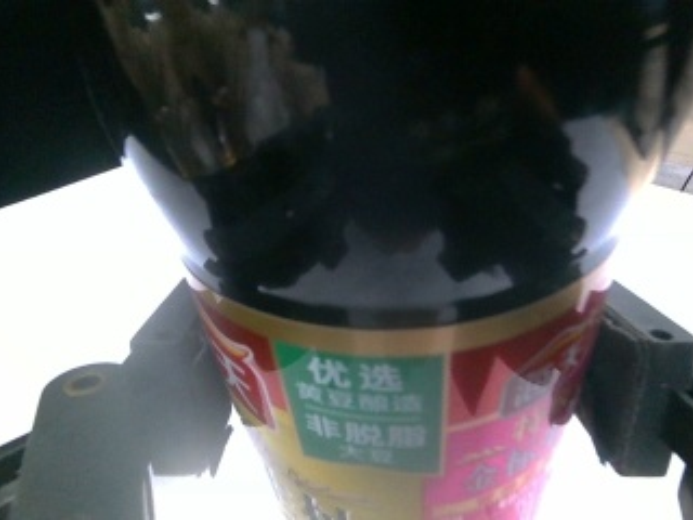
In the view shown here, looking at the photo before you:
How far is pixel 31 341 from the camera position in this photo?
242mm

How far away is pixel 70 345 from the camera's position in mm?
237

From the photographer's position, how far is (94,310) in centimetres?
25.9

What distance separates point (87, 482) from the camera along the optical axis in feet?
0.158

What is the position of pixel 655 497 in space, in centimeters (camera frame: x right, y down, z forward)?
(10.0, 7.7, 15.2)

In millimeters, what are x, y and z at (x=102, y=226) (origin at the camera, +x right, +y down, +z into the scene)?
(-176, -24, 338)

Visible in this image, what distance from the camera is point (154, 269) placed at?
0.939 ft

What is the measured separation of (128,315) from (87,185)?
0.204 meters

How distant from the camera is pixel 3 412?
0.675ft

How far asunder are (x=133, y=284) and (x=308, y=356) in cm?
25.8

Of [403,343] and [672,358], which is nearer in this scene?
[403,343]

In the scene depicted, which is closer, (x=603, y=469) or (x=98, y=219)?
(x=603, y=469)

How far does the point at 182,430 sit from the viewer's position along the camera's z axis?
0.072 meters

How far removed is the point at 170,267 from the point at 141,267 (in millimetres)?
18

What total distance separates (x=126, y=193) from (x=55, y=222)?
0.055 metres

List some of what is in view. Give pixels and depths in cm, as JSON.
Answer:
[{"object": "bottle", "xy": [375, 326], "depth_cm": 4.5}]

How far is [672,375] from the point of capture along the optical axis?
2.64 inches

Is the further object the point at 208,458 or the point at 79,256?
the point at 79,256
